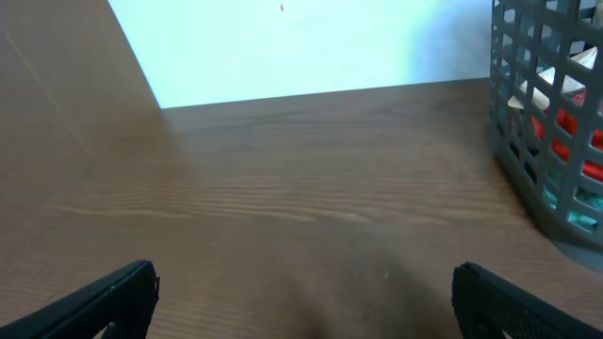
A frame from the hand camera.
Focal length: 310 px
the basket at [545, 137] z distance from camera (mm): 230
required lateral move for the basket at [545, 137]: right
